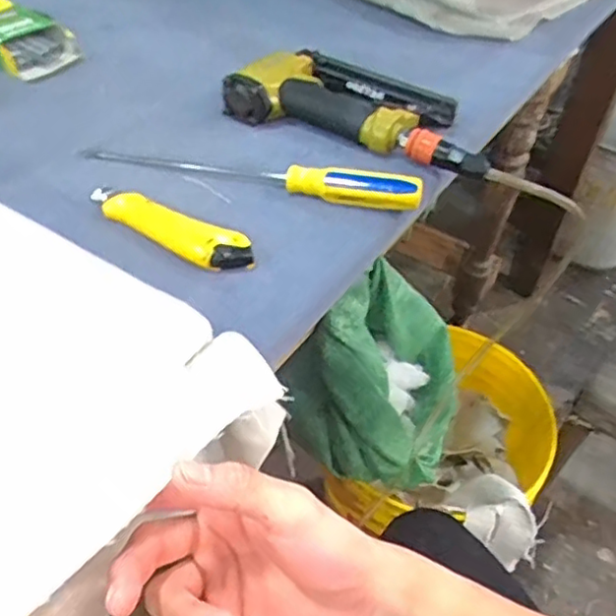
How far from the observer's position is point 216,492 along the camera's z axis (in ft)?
0.98

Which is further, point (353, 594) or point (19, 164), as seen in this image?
point (19, 164)

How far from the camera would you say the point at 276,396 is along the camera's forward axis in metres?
0.39

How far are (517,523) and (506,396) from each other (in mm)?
251

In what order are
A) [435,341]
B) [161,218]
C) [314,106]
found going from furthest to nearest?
1. [435,341]
2. [314,106]
3. [161,218]

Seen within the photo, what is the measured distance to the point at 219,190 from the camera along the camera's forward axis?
1.831 feet

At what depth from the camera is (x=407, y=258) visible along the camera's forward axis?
5.199 feet

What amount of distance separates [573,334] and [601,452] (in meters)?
0.37

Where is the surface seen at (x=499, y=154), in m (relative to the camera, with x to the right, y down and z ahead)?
(0.344, -0.275, 1.165)

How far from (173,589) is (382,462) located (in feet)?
1.47

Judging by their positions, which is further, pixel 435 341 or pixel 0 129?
pixel 435 341

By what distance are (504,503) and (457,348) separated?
0.991 feet

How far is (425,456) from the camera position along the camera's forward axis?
0.83 meters

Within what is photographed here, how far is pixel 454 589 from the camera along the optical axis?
0.36 m

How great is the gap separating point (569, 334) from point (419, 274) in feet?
1.24

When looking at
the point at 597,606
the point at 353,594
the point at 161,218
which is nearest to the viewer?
the point at 353,594

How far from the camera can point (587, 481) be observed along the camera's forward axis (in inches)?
50.09

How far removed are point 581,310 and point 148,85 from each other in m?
1.28

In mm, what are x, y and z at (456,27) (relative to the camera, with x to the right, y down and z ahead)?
(187, -355, 819)

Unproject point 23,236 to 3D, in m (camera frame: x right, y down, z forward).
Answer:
(-0.198, -0.049, 0.450)

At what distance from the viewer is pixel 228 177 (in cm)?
57.1

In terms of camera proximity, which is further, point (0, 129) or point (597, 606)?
point (597, 606)

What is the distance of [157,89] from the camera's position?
68.9 cm
